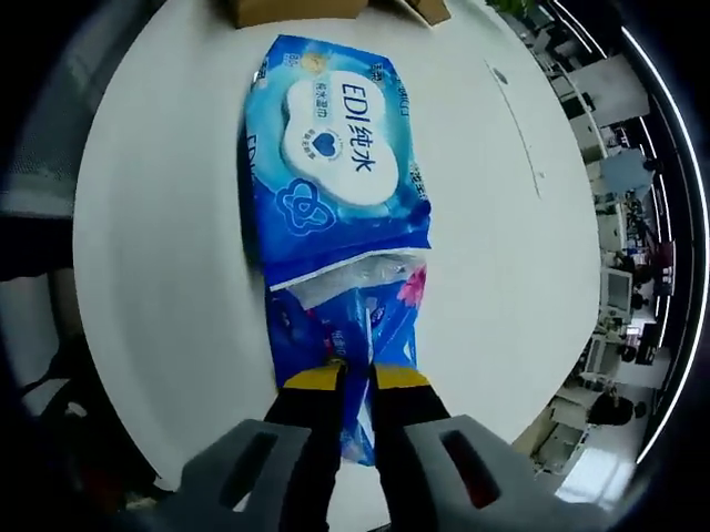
<question>Check the photo: how much farther is point (517, 162) than point (315, 287)? Answer in a sentence.</question>
<answer>I'd say 14.1 centimetres.</answer>
<question>Point (229, 402) vs point (531, 126), which is nearer the lens? Answer in a sentence.</question>
<answer>That's point (229, 402).</answer>
<question>Can you measure point (178, 172) to point (229, 402)? Tell me briefly.</question>
<answer>Close to 17.4 centimetres.</answer>
<question>How far is point (345, 186) from me, looking through this camera? Answer in a sentence.</question>
<answer>It's roughly 12.8 centimetres from the lens.</answer>
<question>I'd like the distance from the camera to point (206, 212). Tell me briefly.</question>
<answer>Depth: 13.3 centimetres.</answer>
